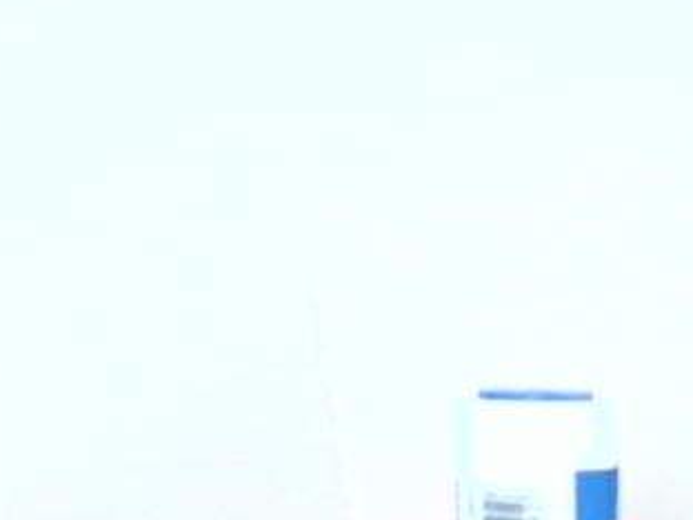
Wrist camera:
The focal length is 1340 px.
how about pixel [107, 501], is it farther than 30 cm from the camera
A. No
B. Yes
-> B
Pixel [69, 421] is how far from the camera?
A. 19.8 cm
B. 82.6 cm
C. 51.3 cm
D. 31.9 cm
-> C
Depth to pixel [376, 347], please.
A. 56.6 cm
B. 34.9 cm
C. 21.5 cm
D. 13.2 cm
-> A
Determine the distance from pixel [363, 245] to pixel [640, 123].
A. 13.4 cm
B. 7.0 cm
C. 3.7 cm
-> A
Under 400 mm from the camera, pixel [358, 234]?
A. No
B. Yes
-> A
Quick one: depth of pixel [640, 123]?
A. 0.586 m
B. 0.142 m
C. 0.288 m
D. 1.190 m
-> A
